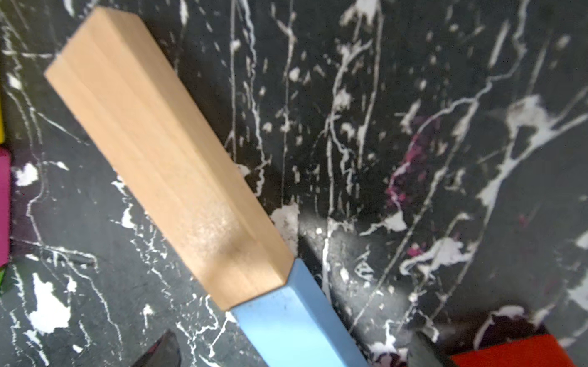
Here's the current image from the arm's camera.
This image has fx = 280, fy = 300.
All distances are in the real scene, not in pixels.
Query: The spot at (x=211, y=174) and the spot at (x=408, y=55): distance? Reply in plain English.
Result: In the real scene, the spot at (x=211, y=174) and the spot at (x=408, y=55) are separated by 2.5in, point to point.
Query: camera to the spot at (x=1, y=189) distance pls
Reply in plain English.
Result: From the viewpoint of this photo, the spot at (x=1, y=189) is 4.6in away.
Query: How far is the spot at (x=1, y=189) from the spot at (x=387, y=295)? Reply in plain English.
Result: The direct distance between the spot at (x=1, y=189) and the spot at (x=387, y=295) works out to 6.4in.
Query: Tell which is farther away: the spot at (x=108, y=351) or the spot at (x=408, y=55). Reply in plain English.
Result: Looking at the spot at (x=108, y=351) and the spot at (x=408, y=55), the one further back is the spot at (x=108, y=351).
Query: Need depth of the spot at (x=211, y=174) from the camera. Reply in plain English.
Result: The distance between the lens and the spot at (x=211, y=174) is 3.3in.
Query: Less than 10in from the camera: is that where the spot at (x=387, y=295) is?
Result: yes
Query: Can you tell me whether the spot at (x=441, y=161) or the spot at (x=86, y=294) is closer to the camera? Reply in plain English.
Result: Checking the spot at (x=441, y=161) against the spot at (x=86, y=294), the one with less depth is the spot at (x=441, y=161).
